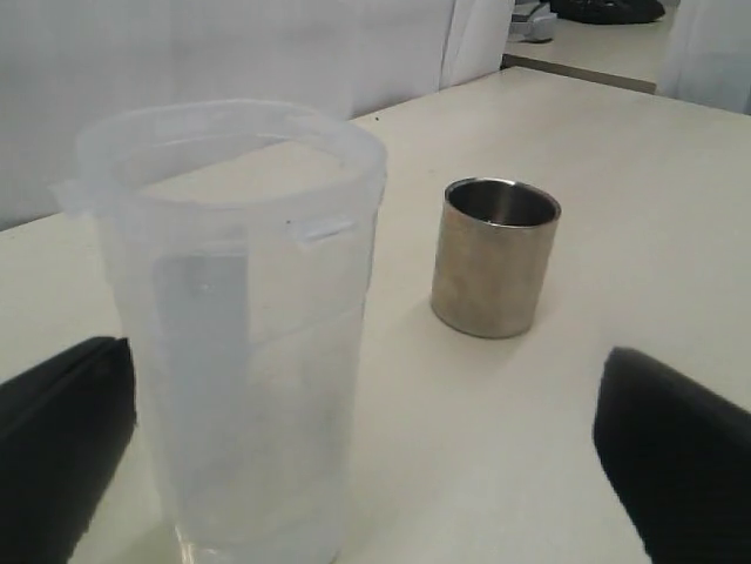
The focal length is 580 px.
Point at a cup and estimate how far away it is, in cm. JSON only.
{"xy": [491, 290], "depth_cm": 34.0}
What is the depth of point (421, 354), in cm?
33.8
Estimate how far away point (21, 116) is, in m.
0.425
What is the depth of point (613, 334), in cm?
36.6
